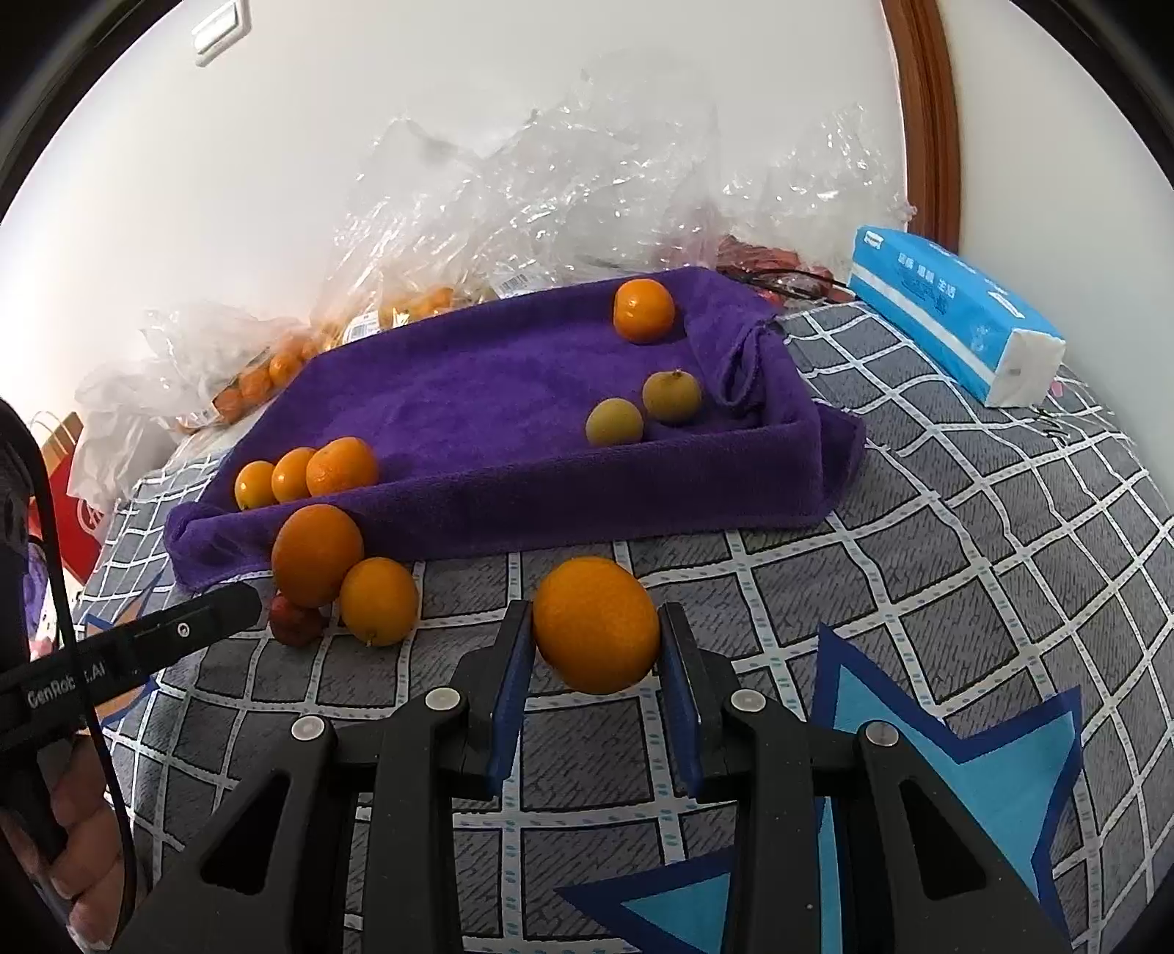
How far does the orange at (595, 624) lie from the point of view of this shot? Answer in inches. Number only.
4.0
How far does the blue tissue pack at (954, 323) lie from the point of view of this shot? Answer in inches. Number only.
7.3
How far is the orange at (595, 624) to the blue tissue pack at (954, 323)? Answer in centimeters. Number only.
26.0
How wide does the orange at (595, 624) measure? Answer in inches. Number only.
1.2
